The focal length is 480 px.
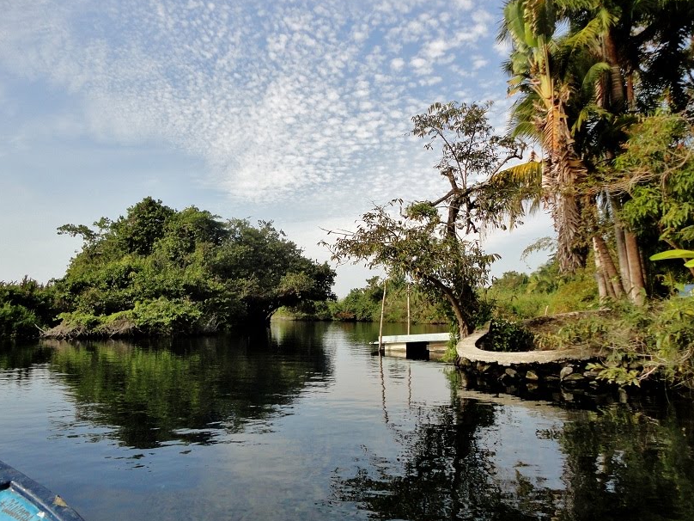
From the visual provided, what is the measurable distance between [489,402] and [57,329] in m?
27.3

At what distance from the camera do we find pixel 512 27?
15600mm

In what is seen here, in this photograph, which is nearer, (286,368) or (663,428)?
(663,428)

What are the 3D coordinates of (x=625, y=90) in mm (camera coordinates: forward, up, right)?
(16798, 5957, 9795)

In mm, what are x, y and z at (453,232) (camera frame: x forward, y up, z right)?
(18027, 1046, 4032)

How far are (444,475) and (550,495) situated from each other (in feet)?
4.51

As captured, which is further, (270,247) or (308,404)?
(270,247)

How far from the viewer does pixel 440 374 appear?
55.5ft

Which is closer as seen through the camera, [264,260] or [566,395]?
[566,395]

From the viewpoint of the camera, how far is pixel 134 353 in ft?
72.8

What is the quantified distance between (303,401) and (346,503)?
6.38 metres

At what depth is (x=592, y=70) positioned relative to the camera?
15.1m

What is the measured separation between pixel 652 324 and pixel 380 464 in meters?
7.37

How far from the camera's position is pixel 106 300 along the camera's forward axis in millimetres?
30957

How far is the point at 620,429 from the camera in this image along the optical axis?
8.87 m

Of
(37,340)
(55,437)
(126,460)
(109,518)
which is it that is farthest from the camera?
(37,340)

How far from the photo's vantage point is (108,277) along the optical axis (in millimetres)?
32995

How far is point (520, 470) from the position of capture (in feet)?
22.0

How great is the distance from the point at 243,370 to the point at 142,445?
9.46 meters

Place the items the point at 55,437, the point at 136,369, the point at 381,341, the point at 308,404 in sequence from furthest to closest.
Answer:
the point at 381,341 → the point at 136,369 → the point at 308,404 → the point at 55,437

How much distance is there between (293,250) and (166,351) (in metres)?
23.5

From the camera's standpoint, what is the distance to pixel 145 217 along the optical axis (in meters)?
42.7

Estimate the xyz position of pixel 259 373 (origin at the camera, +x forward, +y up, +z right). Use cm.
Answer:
(1681, -398, -307)
